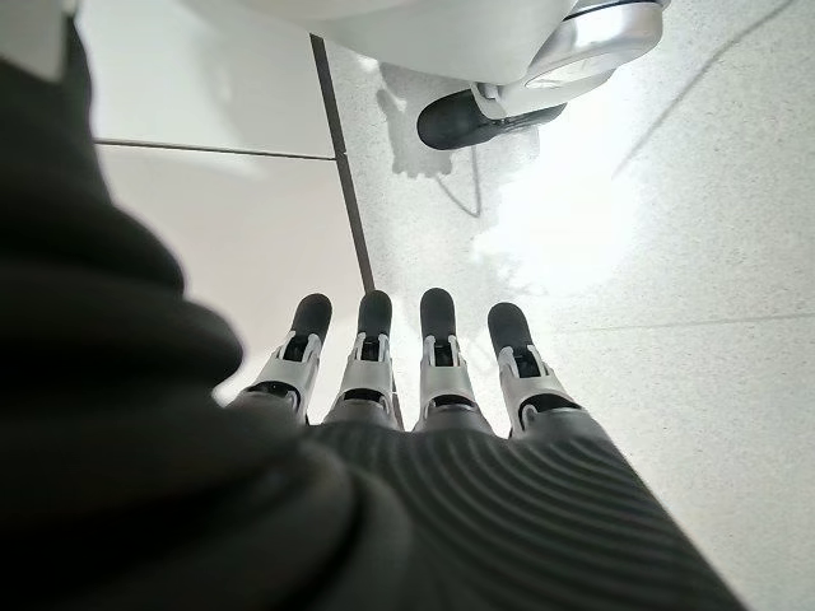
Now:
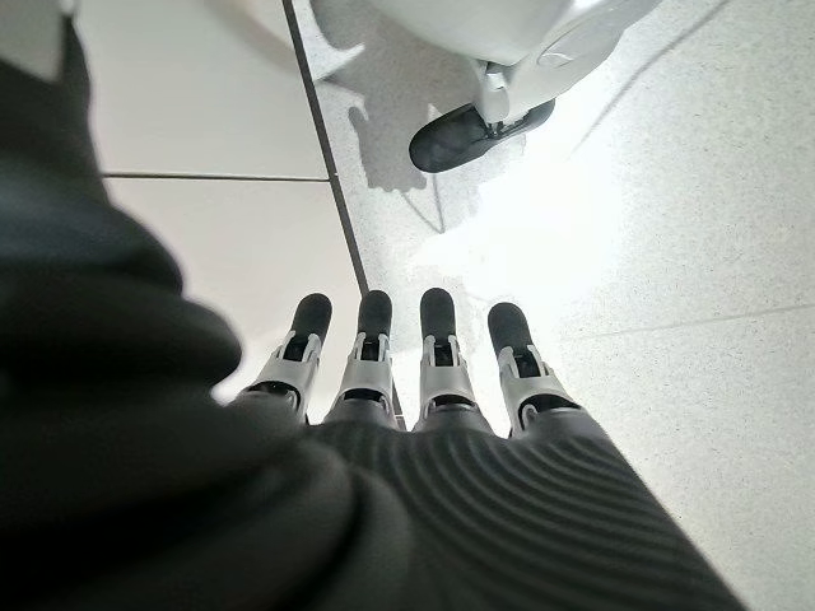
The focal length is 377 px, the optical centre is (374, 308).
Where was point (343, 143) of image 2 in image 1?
[353, 122]
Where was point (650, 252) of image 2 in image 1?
[651, 250]
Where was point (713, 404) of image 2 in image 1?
[703, 405]
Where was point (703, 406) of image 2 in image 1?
[692, 407]
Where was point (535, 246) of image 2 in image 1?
[537, 237]
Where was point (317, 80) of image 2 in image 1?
[332, 57]
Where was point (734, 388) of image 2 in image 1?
[725, 392]
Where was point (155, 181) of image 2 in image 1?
[159, 151]
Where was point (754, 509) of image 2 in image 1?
[736, 513]
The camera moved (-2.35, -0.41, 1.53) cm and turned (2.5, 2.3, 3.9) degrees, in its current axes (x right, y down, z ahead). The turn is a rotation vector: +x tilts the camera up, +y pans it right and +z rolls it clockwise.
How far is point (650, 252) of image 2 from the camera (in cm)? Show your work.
Match in image 1: (651, 250)
Lens distortion: small
Without the rotation = (651, 250) rotated by (-2.5, -2.3, -3.9) degrees = (623, 251)
Shift in x = 623 - 650 = -27 px
Pixels from centre = 623 - 374 = 249 px
Depth = (focal length · move right - pixels from centre · move ahead) / shift = (377 · (-2.35) - 249 · 1.53) / (-27) = (-885.95 - 380.97) / (-27) = -1266.92 / (-27) = 46.9 cm
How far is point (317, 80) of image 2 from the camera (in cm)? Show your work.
Match in image 1: (332, 57)
Lens distortion: small
Without the rotation = (332, 57) rotated by (-2.5, -2.3, -3.9) degrees = (302, 82)
Shift in x = 302 - 317 = -15 px
Pixels from centre = 302 - 374 = -72 px
Depth = (focal length · move right - pixels from centre · move ahead) / shift = (377 · (-2.35) - (-72) · 1.53) / (-15) = (-885.95 - (-110.16)) / (-15) = -775.79 / (-15) = 51.7 cm
